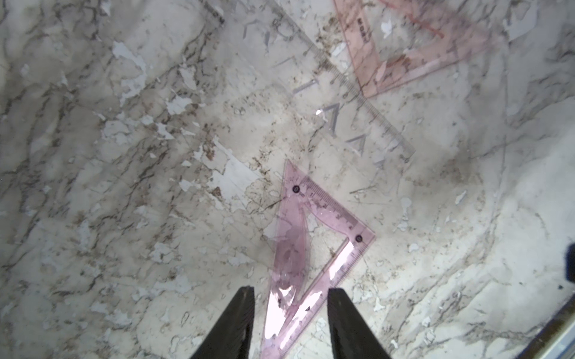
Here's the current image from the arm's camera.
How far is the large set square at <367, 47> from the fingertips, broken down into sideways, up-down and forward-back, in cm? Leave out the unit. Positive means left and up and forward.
(-4.3, +10.1, +6.9)

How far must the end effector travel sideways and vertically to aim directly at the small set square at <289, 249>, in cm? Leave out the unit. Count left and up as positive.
(+0.0, +0.2)

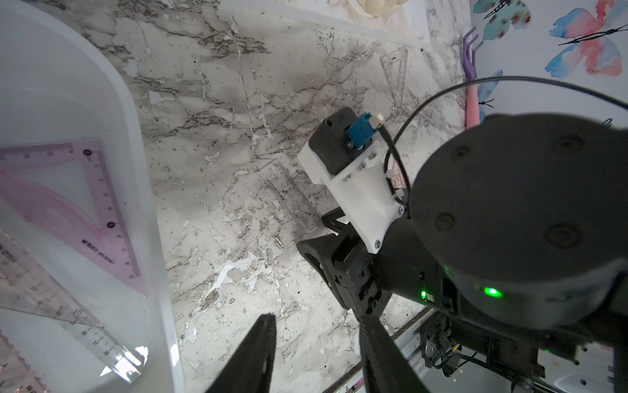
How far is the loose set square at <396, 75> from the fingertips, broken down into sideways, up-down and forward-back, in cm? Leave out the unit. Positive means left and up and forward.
(-13.4, +9.7, +35.4)

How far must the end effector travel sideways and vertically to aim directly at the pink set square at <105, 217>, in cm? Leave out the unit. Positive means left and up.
(+15.7, +0.4)

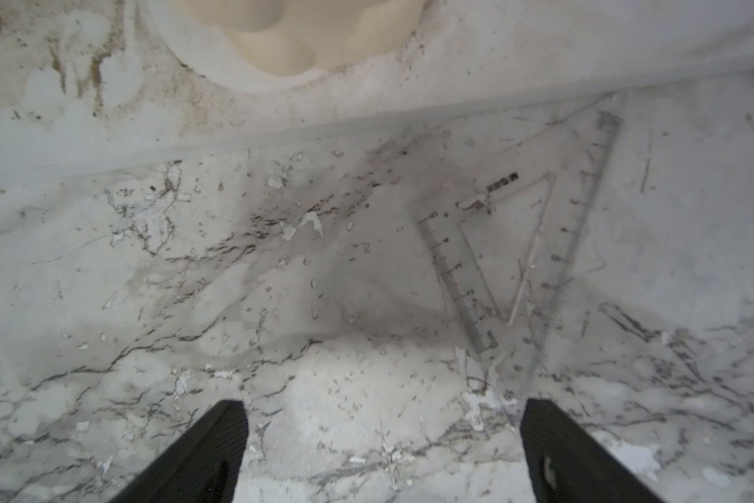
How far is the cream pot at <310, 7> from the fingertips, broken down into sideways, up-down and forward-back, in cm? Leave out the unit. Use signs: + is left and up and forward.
(+1.6, +9.7, +2.8)

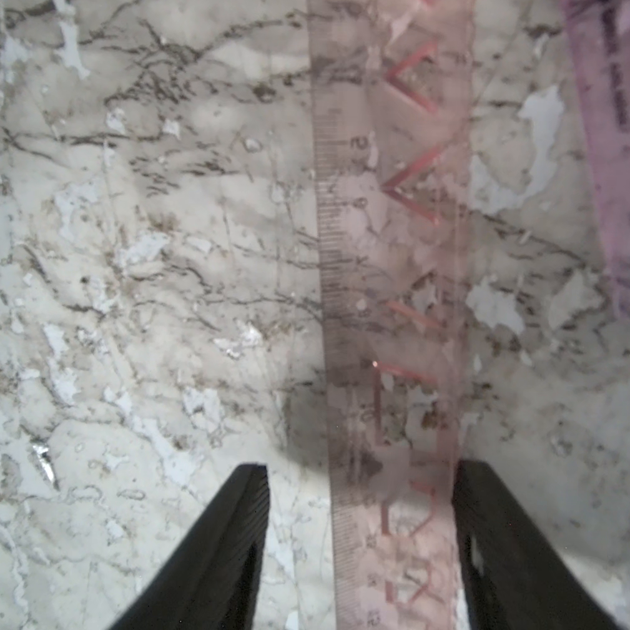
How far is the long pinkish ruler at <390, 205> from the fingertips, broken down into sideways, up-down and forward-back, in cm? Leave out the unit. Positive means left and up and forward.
(-0.8, +5.7, +2.1)

